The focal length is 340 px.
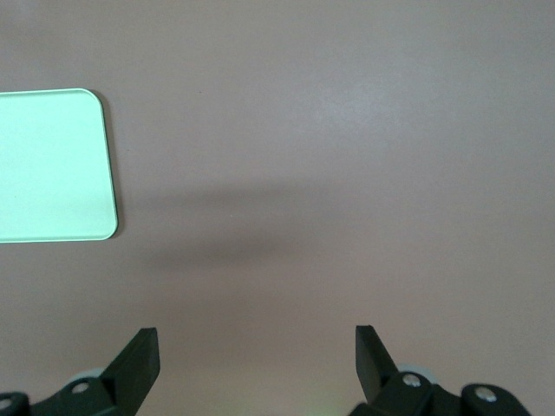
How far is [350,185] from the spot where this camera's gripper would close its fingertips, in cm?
44.0

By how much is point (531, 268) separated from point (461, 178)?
0.674ft

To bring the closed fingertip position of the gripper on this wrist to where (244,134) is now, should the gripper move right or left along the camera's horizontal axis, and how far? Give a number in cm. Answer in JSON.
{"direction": "left", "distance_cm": 4.8}

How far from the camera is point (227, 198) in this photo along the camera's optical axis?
1.937 ft

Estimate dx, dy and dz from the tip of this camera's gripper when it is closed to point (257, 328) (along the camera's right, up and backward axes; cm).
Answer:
(-3.1, -16.8, -47.5)

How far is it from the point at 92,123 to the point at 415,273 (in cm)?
62.5

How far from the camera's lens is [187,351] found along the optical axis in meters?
0.660

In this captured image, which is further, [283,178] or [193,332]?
[193,332]

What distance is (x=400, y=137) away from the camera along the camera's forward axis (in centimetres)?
55.0

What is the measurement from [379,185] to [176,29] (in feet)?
1.379

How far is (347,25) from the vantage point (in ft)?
1.707

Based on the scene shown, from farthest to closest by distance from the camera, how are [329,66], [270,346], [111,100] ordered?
[270,346] > [111,100] > [329,66]

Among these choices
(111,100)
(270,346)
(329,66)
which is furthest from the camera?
(270,346)

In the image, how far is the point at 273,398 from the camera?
668 millimetres

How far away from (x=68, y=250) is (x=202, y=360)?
33.5 cm

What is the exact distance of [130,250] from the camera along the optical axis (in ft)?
2.046

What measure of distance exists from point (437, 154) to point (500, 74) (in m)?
0.152

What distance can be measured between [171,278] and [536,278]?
655mm

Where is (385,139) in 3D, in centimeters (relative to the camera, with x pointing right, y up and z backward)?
(17.4, 11.6, -55.2)

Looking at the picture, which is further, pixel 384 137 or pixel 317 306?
pixel 317 306

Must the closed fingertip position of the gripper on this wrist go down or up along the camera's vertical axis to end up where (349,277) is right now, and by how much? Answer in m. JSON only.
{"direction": "down", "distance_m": 0.064}

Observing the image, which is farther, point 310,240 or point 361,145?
point 310,240

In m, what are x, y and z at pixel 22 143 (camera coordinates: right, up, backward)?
(-0.457, 0.118, -0.592)

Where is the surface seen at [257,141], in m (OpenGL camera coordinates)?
(-0.038, 0.114, -0.567)

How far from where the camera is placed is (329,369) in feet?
2.121

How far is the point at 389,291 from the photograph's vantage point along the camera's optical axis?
60.5 centimetres

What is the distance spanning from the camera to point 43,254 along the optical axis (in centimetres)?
63.8
